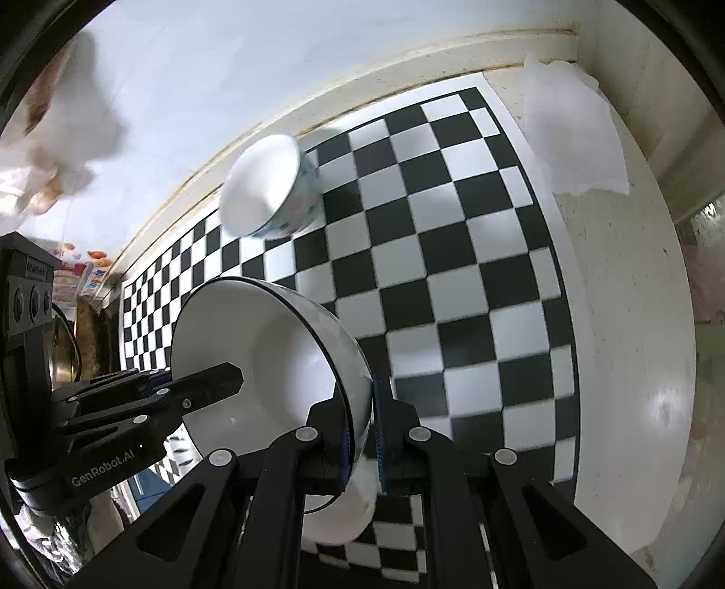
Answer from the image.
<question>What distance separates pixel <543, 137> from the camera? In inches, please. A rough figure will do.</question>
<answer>Pixel <543, 137> sits about 7 in away.</answer>
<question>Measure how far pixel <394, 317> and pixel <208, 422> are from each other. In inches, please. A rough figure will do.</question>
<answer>That's roughly 6 in.</answer>
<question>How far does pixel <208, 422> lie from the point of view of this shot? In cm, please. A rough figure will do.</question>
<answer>13 cm from the camera.</answer>
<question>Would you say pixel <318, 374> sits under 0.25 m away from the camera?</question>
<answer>yes</answer>
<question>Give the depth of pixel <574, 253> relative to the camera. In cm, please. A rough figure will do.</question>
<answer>It's roughly 16 cm from the lens.</answer>
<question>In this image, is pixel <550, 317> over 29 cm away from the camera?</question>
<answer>no</answer>
